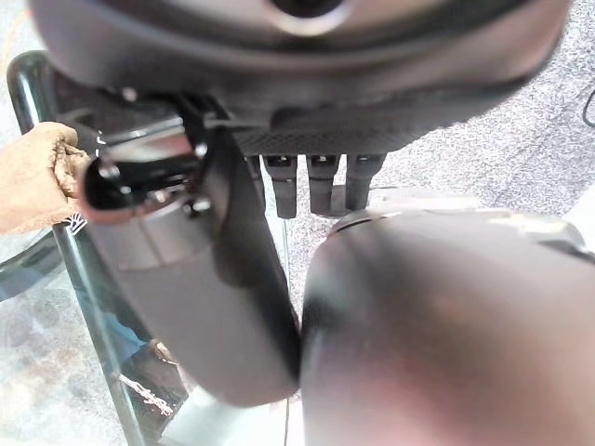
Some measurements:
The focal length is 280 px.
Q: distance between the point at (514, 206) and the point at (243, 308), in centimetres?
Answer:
Approximately 73.5cm.
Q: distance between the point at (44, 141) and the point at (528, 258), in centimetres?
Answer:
Approximately 39.1cm.
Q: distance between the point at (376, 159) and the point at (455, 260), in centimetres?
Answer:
Approximately 4.2cm.
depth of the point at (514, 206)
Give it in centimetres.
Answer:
61.3cm from the camera.
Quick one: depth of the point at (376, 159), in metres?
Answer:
Approximately 0.100m.
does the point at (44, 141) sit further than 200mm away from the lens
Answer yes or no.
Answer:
Yes.
